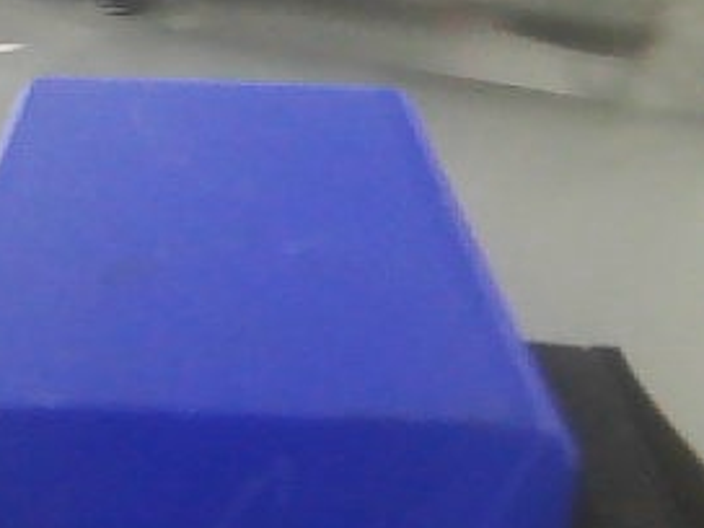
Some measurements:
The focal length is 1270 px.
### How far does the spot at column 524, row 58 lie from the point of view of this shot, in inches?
That's 112.2 inches.

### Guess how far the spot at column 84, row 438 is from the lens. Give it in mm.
Estimated at 80 millimetres.

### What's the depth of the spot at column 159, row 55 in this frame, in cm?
Somewhere near 274.5 centimetres.

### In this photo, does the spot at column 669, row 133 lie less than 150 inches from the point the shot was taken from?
yes

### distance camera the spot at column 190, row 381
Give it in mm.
Maybe 85 millimetres.

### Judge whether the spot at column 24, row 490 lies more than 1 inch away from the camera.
yes

